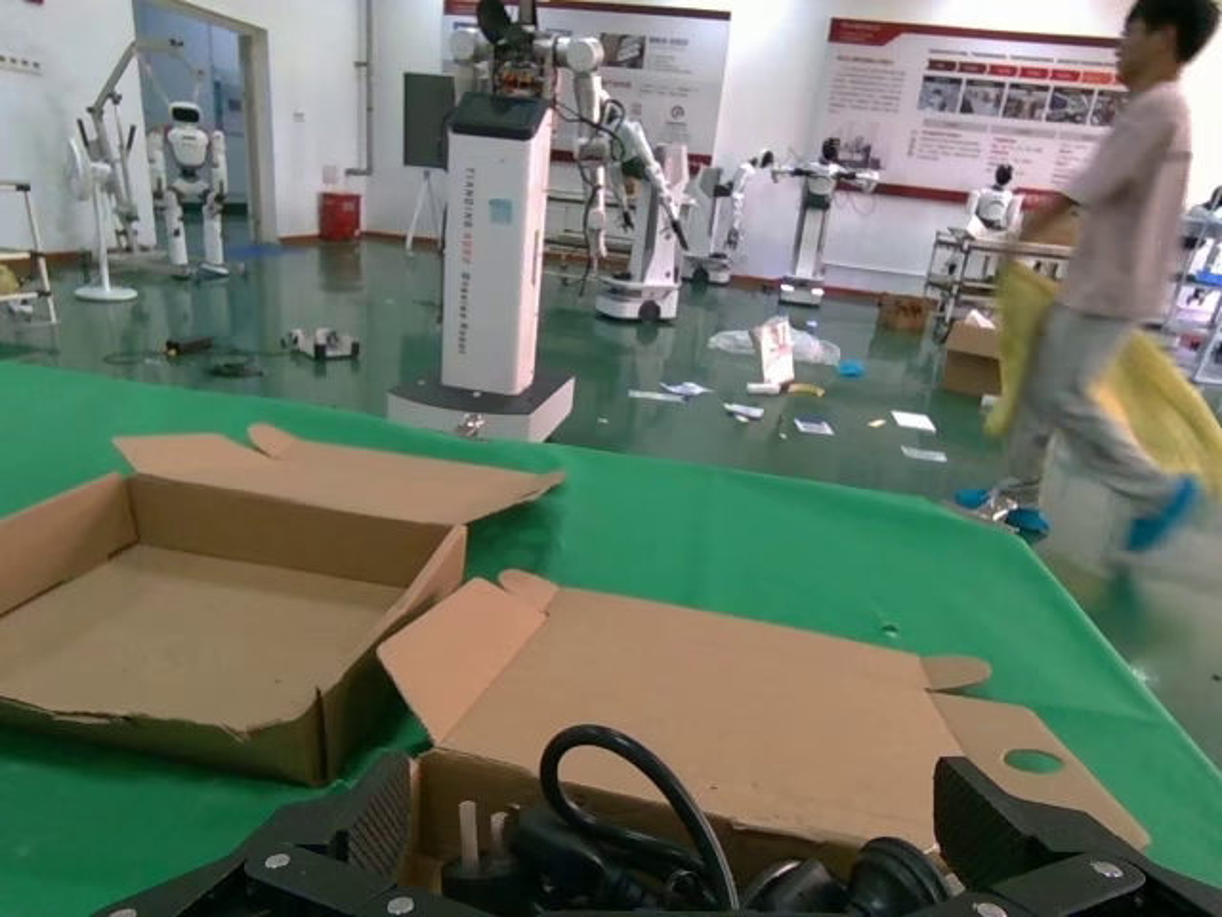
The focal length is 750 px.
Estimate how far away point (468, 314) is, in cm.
261.5
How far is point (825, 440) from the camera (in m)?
3.536
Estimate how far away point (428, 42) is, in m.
6.791
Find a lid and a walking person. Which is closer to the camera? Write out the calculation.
Lid: at (764, 698), depth ≈ 37.9 cm
Walking person: at (1127, 251), depth ≈ 208.6 cm
Depths: 37.9 < 208.6
Answer: lid
